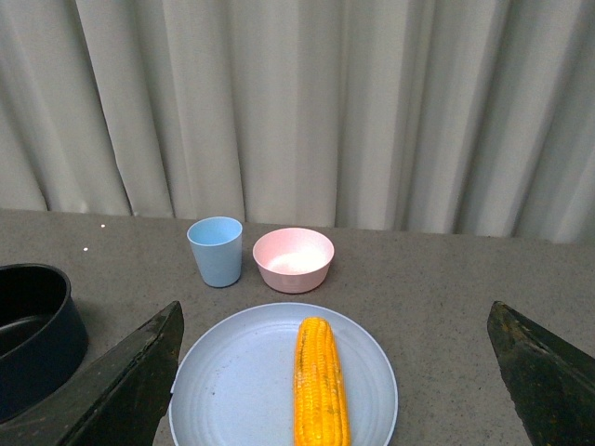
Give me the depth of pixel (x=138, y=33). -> about 56.9 cm
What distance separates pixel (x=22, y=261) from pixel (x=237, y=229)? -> about 37.7 cm
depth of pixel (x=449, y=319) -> about 48.7 cm
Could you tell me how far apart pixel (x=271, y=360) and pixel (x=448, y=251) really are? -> about 36.9 cm
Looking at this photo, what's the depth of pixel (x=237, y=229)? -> about 55.1 cm
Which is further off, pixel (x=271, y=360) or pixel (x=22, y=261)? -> pixel (x=22, y=261)
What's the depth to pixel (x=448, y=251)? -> about 62.8 cm
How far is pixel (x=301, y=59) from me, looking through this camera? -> about 54.3 cm
